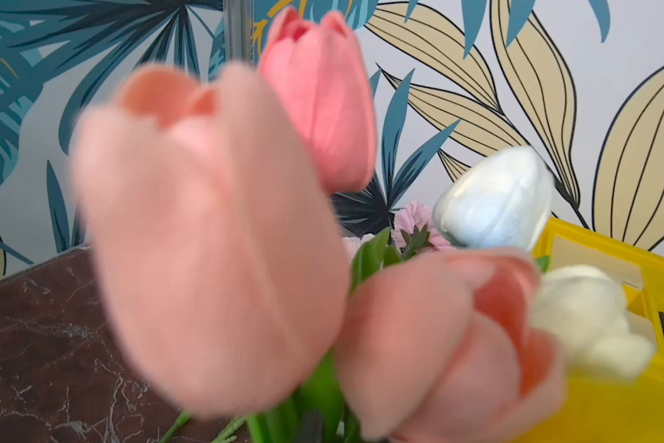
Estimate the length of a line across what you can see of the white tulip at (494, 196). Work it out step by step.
True size ~ 3.6 cm
Opposite edges: (444, 193), (551, 200)
Apparent size = sqrt((551 - 444)**2 + (200 - 193)**2) = 107 px
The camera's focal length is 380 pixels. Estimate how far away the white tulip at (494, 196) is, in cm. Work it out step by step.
Distance from the camera = focal length * true size / apparent size = 380 * 3.6 / 107 = 12.8 cm
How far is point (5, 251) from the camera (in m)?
0.496
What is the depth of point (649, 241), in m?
0.384
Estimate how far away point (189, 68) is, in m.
0.595
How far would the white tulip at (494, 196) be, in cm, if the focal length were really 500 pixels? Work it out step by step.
Distance from the camera = focal length * true size / apparent size = 500 * 3.6 / 107 = 16.8 cm
